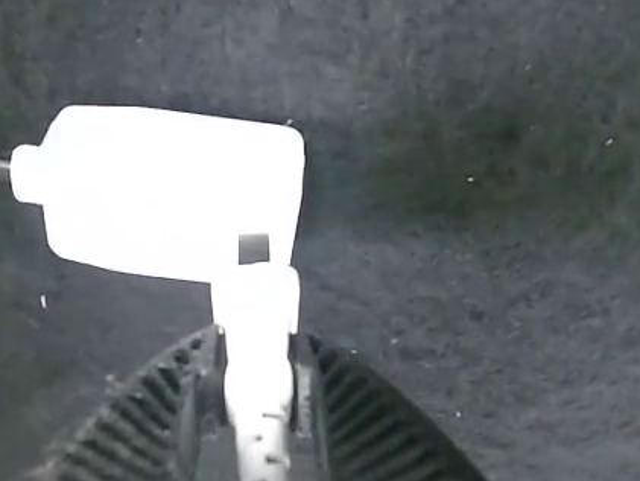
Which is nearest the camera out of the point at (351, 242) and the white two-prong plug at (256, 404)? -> white two-prong plug at (256, 404)
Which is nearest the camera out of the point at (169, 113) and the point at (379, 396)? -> point at (379, 396)
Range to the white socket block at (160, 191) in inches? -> 5.0
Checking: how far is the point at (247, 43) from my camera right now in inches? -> 5.0
